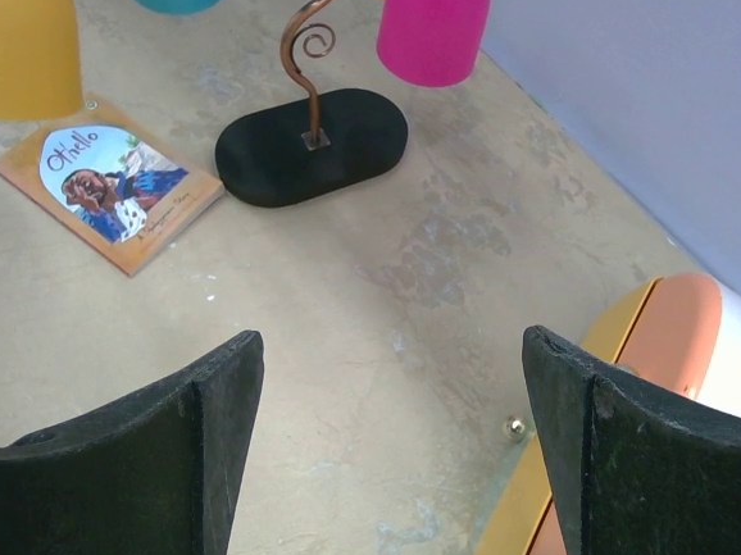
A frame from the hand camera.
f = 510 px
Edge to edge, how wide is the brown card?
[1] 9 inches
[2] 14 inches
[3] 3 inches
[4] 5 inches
4
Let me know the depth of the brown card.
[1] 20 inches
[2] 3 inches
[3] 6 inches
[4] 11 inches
1
